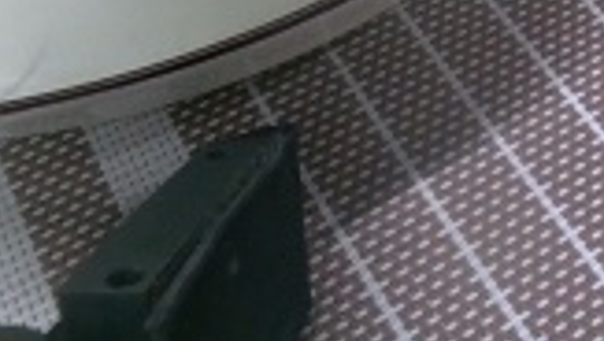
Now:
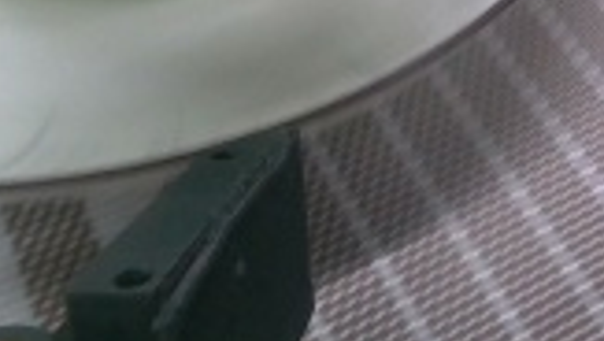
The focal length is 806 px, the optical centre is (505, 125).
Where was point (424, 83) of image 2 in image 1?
out of view
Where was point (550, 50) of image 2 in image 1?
out of view
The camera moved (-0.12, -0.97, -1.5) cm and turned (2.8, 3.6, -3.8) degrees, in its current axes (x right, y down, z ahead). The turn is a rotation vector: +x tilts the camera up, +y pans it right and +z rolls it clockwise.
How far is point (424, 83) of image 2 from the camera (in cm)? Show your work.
Same point in image 1: out of view, so can't triangulate
Estimated depth ≈ 14.6 cm
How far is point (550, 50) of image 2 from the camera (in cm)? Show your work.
Same point in image 1: out of view, so can't triangulate
Estimated depth ≈ 15.3 cm
